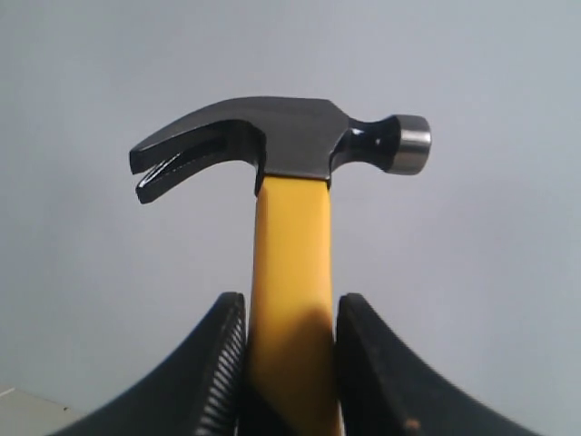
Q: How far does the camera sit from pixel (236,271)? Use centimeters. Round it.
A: 50 cm
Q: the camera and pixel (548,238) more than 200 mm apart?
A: yep
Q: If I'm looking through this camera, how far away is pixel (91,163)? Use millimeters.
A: 529 mm
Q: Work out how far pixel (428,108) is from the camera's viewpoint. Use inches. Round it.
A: 15 in
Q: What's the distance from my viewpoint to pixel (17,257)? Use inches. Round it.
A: 24 in
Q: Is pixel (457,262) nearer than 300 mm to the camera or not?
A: nope
